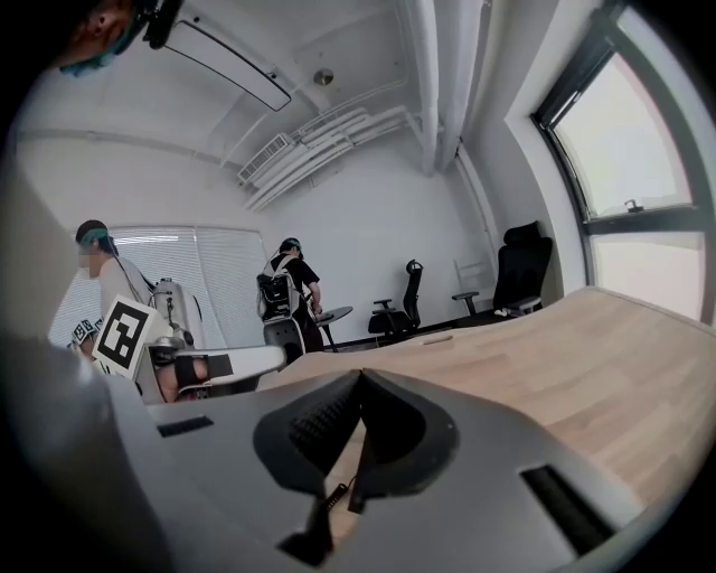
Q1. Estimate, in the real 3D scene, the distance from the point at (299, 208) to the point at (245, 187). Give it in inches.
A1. The distance is about 41.9 inches.

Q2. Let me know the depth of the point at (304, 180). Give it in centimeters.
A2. Roughly 238.4 centimeters from the viewpoint.

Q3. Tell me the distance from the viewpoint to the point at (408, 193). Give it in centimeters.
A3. The point at (408, 193) sits about 197.5 centimeters away.

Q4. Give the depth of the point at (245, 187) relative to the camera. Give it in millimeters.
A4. I'd say 2270 millimeters.

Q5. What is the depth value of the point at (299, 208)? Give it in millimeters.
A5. 2443 millimeters, roughly.

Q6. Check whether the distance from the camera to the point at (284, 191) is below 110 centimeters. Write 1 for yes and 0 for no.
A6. 0

